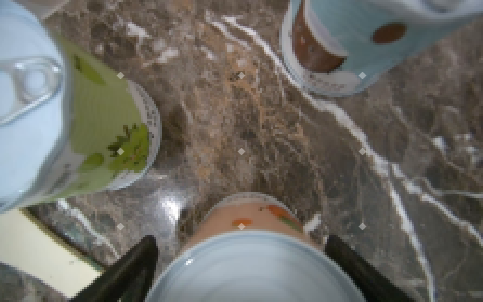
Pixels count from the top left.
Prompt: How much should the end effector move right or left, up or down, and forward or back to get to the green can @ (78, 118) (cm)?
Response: left: 6cm; up: 7cm; back: 0cm

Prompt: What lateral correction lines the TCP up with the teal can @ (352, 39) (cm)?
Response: right: 5cm

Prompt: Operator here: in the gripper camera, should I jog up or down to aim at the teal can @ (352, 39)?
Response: up

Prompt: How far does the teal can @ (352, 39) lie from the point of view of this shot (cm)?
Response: roughly 7cm

